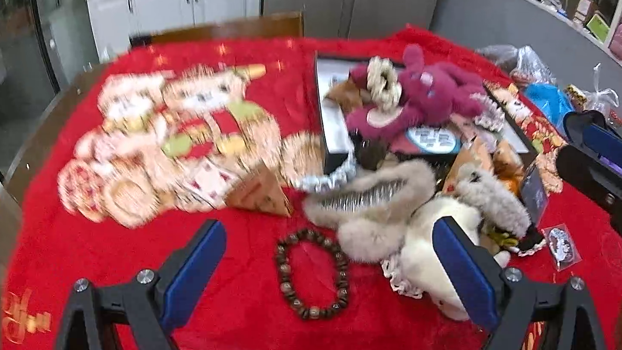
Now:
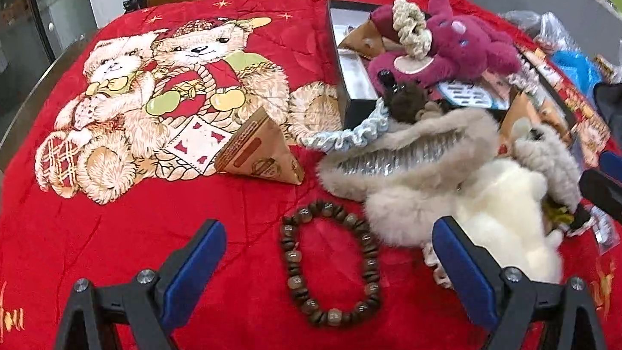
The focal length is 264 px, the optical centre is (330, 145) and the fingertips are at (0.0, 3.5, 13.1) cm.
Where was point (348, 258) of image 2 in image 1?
[325, 270]
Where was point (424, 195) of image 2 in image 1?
[379, 225]
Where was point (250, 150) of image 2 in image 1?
[252, 190]
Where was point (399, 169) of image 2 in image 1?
[363, 205]
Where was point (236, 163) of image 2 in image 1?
[242, 200]
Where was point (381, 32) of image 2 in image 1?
[359, 87]
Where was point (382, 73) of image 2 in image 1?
[352, 132]
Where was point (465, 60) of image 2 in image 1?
[431, 108]
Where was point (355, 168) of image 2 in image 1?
[331, 204]
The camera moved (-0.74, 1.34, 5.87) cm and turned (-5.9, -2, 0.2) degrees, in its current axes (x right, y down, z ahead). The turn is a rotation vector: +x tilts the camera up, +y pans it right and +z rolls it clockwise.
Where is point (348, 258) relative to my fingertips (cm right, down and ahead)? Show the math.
Same point in image 1: (325, 270)
Lens distortion: too large to triangulate
Depth ≈ 15.0 cm
Right of the camera ≈ 1.1 cm
Down from the camera ≈ 6.9 cm
Offset = (right, down, depth) - fingertips = (1.1, 6.9, 15.0) - (0.0, 3.5, 13.1) = (1.1, 3.4, 1.9) cm
Between the fingers? no
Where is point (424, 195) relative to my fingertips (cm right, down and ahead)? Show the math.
Same point in image 1: (379, 225)
Lens distortion: small
Corrected for the turn = (379, 225) rotated by (5.9, 2, -0.2) degrees = (387, 196)
Shift in x = 387 - 424 = -37 px
Pixels from centre = 387 - 330 = 57 px
Depth = (focal length * move right - pixels from centre * move ahead) / shift = (264 * (-0.74) - 57 * 5.87) / (-37) = (-195.36 - 334.59) / (-37) = -529.95 / (-37) = 14.3 cm
Right of the camera ≈ 5.4 cm
Down from the camera ≈ 2.9 cm
Offset = (right, down, depth) - fingertips = (5.4, 2.9, 14.3) - (0.0, 3.5, 13.1) = (5.4, -0.6, 1.2) cm
Between the fingers? no
